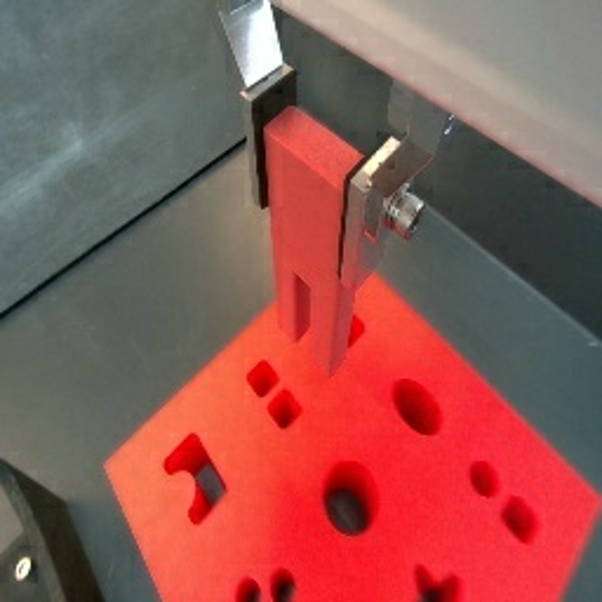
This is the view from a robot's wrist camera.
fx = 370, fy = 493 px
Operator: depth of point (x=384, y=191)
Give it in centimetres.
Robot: 10.3 centimetres
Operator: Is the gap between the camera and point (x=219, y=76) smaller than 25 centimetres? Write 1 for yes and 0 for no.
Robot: 0
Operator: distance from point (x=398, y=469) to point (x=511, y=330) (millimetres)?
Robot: 182 millimetres
